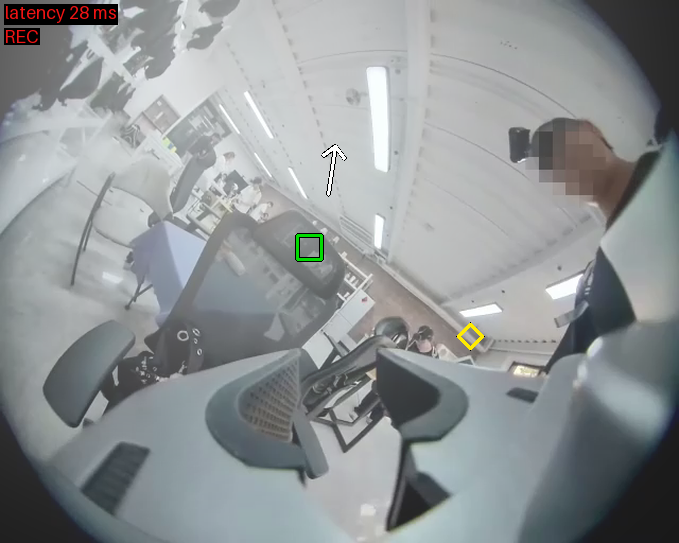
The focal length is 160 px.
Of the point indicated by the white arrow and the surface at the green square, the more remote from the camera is the point indicated by the white arrow.
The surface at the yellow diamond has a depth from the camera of 339 centimeters.
